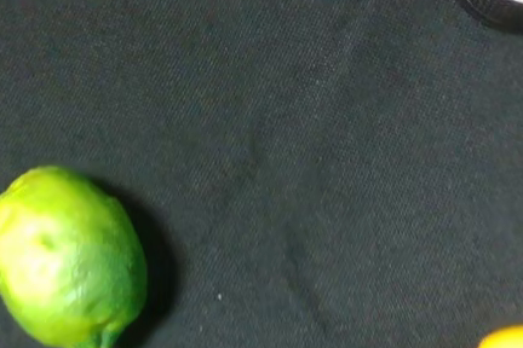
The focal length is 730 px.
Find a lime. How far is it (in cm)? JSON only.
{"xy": [64, 261], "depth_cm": 29.7}
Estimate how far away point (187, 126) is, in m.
0.364
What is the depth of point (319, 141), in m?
0.359
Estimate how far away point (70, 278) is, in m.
0.297
